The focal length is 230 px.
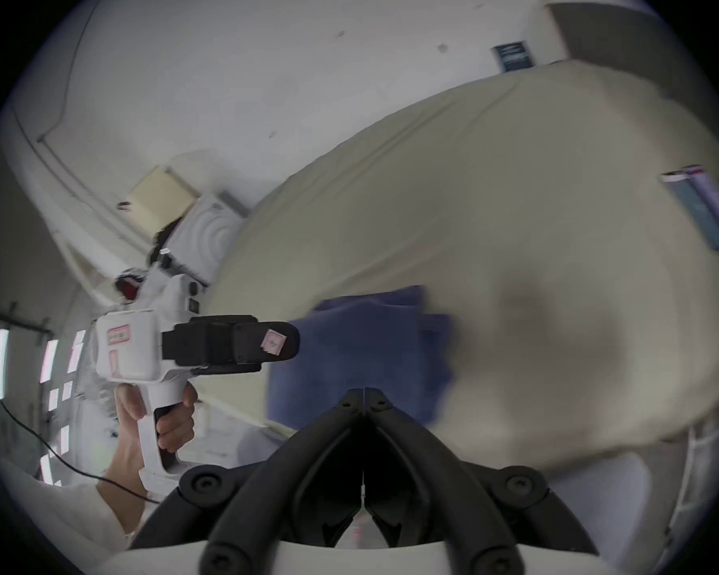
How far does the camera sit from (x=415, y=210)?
351mm

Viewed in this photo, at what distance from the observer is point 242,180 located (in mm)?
1333

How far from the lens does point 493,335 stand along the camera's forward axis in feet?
0.633

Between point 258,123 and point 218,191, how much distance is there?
0.681 metres

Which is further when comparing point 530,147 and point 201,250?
point 201,250

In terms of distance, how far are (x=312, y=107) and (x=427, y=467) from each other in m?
1.320

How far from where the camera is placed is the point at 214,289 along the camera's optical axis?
3.039 ft

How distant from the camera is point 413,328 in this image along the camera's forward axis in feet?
0.728

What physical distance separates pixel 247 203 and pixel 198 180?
0.456 m

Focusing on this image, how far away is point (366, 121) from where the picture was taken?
37.44 inches

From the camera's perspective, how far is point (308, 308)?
386mm

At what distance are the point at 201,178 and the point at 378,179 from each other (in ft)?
5.200

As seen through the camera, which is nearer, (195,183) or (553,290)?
(553,290)

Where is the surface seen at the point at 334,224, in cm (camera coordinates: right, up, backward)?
(-5.5, 13.7, -48.5)

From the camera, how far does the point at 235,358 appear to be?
0.482 feet

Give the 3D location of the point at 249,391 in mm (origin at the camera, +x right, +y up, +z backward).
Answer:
(-242, -224, -429)

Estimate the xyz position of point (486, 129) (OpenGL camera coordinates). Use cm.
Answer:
(26.2, 33.3, -35.4)

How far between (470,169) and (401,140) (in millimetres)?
309

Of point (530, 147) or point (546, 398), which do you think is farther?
point (530, 147)

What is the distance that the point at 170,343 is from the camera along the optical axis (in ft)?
0.407

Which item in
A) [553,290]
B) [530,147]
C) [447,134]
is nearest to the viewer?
[553,290]

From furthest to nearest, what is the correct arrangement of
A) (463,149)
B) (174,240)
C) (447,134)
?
(174,240)
(447,134)
(463,149)

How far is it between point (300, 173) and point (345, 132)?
1.050ft
